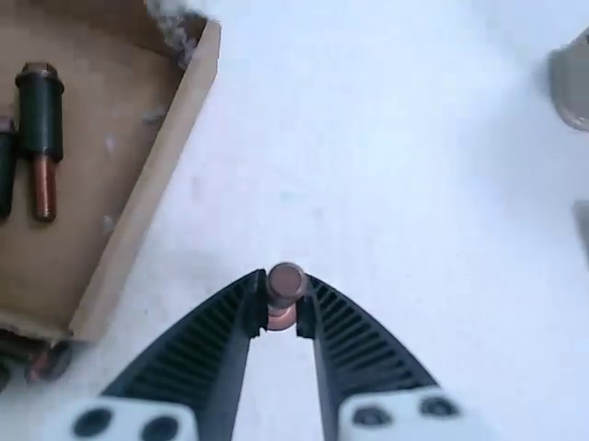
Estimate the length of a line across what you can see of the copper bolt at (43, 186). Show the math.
Physical size ≈ 3.1 cm
Edges: (43, 154), (45, 221)
Size in pixels = √((45 − 43)² + (221 − 154)²) = 67 px
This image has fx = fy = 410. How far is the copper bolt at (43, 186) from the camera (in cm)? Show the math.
Distance = focal length × physical size / size in pixels = 410 × 3.1 / 67 = 19.0 cm
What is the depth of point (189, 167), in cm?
22.1
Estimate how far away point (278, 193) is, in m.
0.23
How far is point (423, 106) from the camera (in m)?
0.27
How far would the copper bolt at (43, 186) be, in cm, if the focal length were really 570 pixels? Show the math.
Distance = focal length × physical size / size in pixels = 570 × 3.1 / 67 = 26.4 cm
